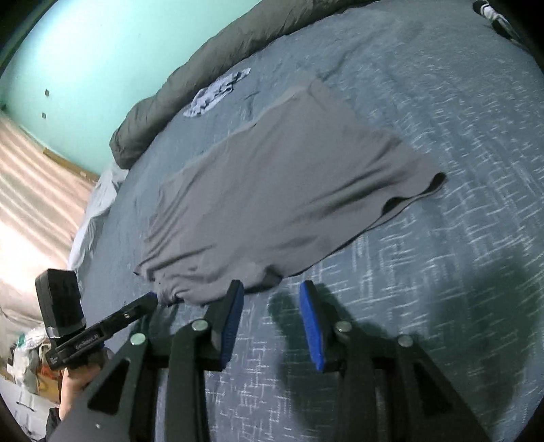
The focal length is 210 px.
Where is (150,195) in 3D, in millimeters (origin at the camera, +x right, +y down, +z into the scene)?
(-311, -96, 454)

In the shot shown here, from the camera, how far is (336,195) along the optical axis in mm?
140

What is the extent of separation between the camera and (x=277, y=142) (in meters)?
0.220

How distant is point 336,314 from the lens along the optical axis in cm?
8.8

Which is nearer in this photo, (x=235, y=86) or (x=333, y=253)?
(x=333, y=253)

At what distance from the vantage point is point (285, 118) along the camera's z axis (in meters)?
0.235

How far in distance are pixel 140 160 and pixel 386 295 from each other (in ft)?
3.816

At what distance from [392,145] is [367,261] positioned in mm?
97

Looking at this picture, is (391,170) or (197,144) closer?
(391,170)

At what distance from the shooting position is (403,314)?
0.081 metres

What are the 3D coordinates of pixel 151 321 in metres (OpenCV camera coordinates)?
(-0.161, 0.115, 0.222)

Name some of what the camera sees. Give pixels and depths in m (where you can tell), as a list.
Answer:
- grey garment (289,190): 0.176 m
- blue patterned bedspread (442,102)

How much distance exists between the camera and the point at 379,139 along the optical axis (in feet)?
0.467

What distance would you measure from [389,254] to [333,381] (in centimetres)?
7.6

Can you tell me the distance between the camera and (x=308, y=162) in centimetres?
17.9

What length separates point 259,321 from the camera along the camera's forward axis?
13.5 cm

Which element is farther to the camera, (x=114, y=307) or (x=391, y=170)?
(x=114, y=307)

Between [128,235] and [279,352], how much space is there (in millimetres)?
516
